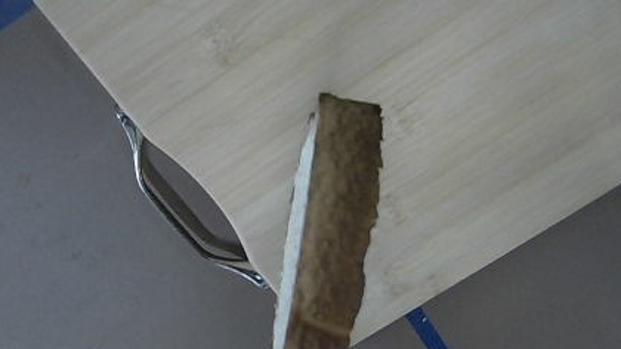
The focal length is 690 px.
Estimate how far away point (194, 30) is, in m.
0.269
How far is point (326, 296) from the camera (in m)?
0.157
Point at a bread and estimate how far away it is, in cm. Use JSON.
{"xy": [334, 209], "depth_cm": 15.6}
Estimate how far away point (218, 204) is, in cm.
32.6
